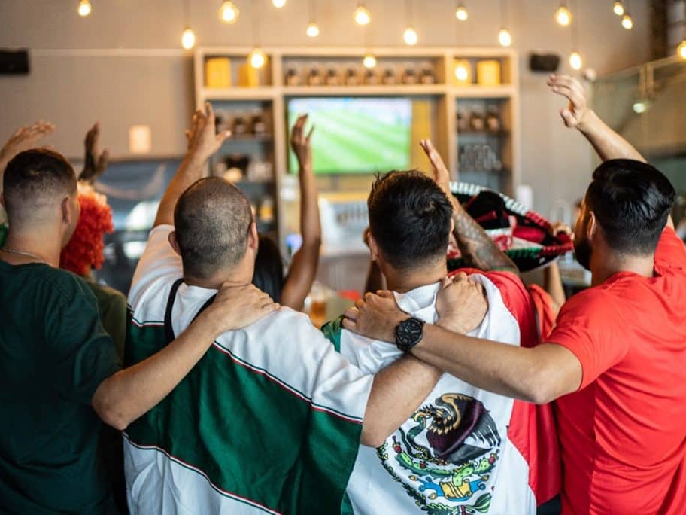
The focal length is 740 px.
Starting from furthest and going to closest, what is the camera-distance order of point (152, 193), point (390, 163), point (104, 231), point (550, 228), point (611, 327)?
point (390, 163)
point (152, 193)
point (104, 231)
point (550, 228)
point (611, 327)

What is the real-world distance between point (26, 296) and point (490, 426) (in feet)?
3.52

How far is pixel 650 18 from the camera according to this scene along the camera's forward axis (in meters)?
7.84

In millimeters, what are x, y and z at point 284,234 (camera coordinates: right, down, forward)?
(-522, -206, 6648)

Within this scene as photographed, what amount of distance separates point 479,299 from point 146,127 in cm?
558

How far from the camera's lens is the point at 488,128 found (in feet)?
23.4

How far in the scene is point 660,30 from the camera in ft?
25.4

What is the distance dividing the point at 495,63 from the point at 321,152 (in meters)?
1.87

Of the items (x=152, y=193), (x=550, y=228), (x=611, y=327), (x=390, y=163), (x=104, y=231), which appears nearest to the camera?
(x=611, y=327)

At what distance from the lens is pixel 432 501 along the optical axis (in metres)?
1.62

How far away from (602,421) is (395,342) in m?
0.52

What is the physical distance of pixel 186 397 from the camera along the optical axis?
163 centimetres

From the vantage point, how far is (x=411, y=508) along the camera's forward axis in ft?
5.40

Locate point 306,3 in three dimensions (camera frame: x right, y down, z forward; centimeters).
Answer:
(-34, -235, 688)

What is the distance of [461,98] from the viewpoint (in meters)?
7.22

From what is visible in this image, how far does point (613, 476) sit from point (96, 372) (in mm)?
1154

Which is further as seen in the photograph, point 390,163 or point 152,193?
point 390,163

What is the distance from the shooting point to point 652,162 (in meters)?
7.20

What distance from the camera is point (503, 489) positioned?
1.66 metres

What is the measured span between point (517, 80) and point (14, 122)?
4.60 metres

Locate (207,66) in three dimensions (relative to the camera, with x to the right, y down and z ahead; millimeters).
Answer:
(-1164, -1644, 6387)

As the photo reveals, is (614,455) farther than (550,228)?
No

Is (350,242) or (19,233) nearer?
(19,233)
